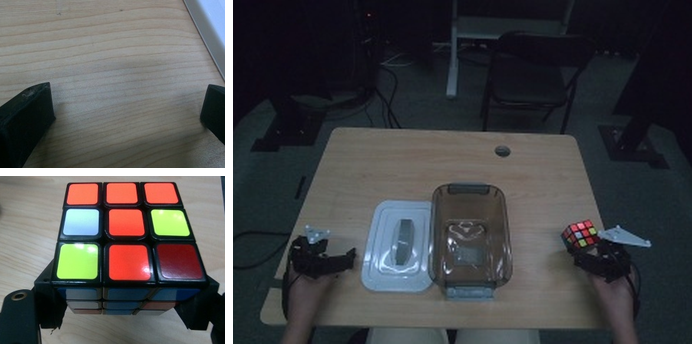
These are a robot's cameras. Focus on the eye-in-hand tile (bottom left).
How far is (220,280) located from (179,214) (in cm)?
14.7

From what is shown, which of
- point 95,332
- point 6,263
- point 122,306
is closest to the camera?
point 122,306

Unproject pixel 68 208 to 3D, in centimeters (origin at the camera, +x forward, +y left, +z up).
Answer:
(6.3, 1.7, 2.0)

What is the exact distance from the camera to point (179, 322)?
0.499 ft

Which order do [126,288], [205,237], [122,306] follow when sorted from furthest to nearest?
[205,237] → [122,306] → [126,288]

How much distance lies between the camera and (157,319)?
153mm

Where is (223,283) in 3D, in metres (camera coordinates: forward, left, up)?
(0.174, -0.114, -0.024)

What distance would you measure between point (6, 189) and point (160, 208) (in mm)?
302

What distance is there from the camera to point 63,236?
0.06 metres

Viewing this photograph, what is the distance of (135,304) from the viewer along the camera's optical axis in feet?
0.24

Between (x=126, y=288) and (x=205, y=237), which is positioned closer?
(x=126, y=288)

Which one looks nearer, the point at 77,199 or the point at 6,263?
the point at 77,199

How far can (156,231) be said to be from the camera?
6.1 cm

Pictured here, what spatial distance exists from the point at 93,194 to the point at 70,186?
11 millimetres

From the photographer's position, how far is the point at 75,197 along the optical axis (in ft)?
0.21

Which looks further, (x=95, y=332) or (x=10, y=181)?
(x=10, y=181)

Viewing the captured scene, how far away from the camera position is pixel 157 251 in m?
0.06

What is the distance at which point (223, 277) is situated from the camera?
0.18 m

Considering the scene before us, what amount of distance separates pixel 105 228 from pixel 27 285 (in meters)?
0.14

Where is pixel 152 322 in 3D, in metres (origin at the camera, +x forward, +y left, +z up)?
(0.151, -0.036, -0.058)

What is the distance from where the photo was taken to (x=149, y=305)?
77mm

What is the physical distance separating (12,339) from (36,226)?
0.20 meters

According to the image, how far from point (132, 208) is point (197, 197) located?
0.759 feet
